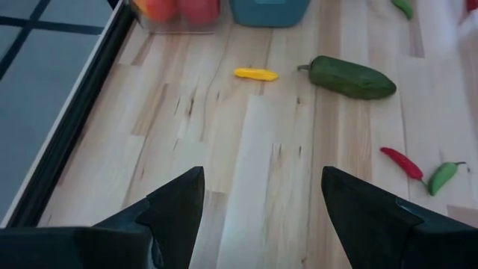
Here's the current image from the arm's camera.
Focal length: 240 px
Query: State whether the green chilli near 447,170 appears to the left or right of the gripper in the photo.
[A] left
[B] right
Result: B
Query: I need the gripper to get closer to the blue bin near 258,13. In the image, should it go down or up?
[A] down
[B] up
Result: B
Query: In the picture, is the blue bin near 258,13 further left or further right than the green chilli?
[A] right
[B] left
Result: B
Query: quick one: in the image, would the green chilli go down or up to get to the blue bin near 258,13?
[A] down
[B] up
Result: B
